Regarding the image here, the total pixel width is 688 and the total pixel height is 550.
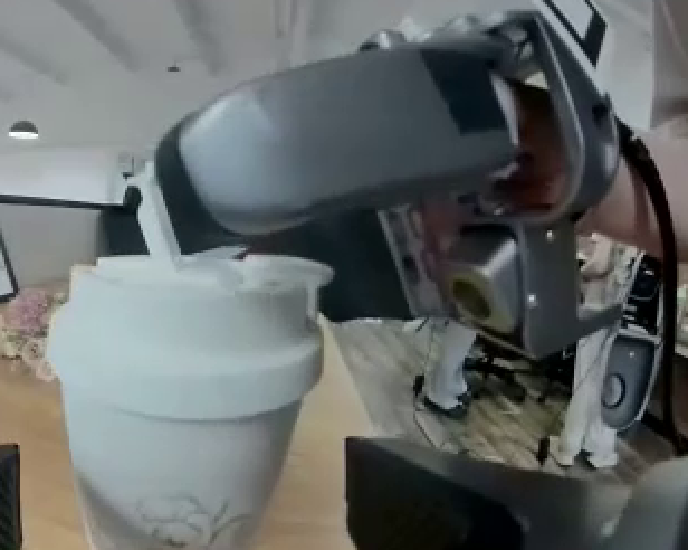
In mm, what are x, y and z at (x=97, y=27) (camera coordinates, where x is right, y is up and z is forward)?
(-3036, 3646, 3246)

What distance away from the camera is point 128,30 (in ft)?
11.617

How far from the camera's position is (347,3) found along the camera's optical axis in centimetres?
347.8

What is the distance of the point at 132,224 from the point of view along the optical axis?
3.756 ft

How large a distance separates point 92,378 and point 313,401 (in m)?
0.402

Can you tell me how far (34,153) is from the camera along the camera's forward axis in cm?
429.4

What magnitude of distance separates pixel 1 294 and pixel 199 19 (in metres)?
4.765

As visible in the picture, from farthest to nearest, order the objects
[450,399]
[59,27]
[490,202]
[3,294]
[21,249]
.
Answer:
1. [59,27]
2. [450,399]
3. [21,249]
4. [3,294]
5. [490,202]

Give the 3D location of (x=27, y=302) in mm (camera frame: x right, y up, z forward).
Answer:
(-392, -35, 299)

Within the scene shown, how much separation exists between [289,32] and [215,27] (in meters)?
1.107

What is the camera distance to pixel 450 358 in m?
2.265

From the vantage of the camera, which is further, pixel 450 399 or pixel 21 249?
pixel 450 399

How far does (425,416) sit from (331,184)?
2347 mm

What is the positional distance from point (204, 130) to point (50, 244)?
1.053 m

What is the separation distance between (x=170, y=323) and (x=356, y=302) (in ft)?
0.427

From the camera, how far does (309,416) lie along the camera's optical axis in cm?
39.3

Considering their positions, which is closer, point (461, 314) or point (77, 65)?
point (461, 314)

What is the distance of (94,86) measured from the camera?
4505 mm

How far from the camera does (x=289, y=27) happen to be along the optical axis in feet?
12.123

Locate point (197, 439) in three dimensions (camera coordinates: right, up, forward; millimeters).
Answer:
(-30, -37, 65)

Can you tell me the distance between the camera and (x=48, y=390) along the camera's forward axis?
10.69 inches

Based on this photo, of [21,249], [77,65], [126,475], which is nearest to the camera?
[126,475]

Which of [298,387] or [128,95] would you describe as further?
[128,95]
